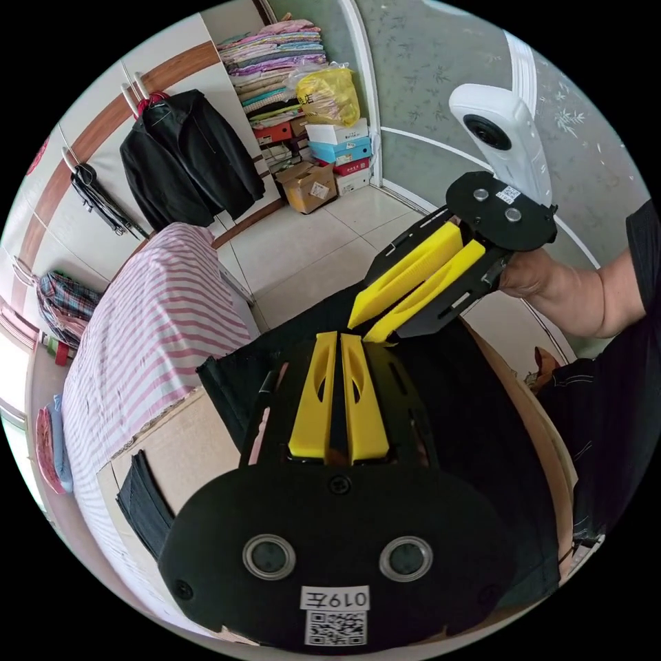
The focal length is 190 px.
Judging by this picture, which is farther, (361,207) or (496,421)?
(361,207)

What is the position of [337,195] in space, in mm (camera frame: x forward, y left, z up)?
(1583, -35, 1336)

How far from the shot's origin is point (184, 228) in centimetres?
60.9

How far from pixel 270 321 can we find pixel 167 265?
72.1cm

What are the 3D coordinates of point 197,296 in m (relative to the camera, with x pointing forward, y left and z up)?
(0.435, 0.362, 0.103)

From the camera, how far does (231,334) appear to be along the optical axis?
506 mm

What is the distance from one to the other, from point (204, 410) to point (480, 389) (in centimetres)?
34.4

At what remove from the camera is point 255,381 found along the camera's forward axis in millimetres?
211

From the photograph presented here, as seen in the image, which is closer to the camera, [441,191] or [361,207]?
[441,191]

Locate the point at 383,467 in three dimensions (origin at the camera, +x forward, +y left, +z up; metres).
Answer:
(0.050, -0.015, -0.041)

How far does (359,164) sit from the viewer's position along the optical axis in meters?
1.343

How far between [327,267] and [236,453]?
1.208 m

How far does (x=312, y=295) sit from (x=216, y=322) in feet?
2.520

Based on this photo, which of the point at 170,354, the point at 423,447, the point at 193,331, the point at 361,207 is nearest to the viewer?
the point at 423,447

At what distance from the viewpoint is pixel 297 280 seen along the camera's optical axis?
1.236 meters

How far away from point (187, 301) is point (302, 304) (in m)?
0.777

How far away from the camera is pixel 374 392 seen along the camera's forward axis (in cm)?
8.3

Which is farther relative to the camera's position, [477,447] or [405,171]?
[405,171]

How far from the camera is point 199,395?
0.233m

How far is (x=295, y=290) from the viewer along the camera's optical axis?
120.5cm

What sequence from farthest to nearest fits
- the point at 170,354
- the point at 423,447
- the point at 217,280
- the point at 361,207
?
the point at 361,207
the point at 217,280
the point at 170,354
the point at 423,447

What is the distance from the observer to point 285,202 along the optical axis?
1602mm

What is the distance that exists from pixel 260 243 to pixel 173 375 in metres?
1.491
